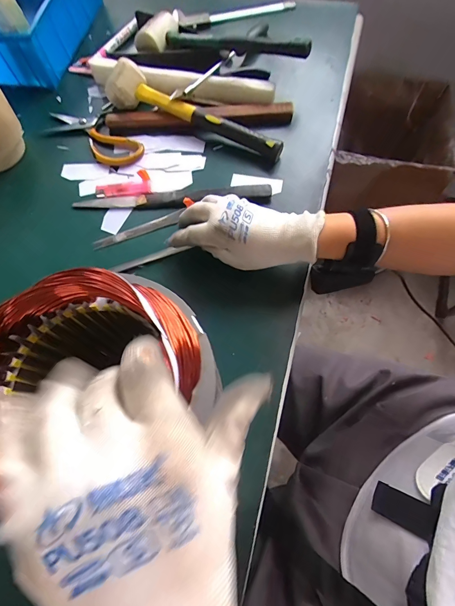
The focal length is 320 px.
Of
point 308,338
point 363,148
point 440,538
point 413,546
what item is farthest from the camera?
point 363,148

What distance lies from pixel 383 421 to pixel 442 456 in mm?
72

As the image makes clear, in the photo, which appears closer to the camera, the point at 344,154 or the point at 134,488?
the point at 134,488

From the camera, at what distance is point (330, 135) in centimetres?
48.8

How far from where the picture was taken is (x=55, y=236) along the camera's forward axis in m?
0.420

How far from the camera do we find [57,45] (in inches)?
21.43

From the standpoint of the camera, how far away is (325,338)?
45.30 inches

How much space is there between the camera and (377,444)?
0.397 m

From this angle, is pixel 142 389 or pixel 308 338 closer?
pixel 142 389

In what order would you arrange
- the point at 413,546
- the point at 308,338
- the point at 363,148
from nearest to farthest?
the point at 413,546 < the point at 308,338 < the point at 363,148

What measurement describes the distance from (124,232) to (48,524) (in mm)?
359

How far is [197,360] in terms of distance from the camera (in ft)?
0.633

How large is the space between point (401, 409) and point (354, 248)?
0.241 m

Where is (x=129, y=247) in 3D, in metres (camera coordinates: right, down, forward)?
(-0.127, -0.071, 0.416)

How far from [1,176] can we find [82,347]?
1.286 feet

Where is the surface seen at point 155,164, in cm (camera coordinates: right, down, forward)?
(-10.4, -20.1, 46.9)

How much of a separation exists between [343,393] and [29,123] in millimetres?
643

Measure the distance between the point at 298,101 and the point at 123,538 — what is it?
614 mm

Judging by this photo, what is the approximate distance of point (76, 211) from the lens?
43.9cm

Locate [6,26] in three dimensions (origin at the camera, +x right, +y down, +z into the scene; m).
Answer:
(-0.322, -0.404, 0.471)

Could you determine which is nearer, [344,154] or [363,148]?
[344,154]

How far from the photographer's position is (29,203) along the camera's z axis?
44.5cm

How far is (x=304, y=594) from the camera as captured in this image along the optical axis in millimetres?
386
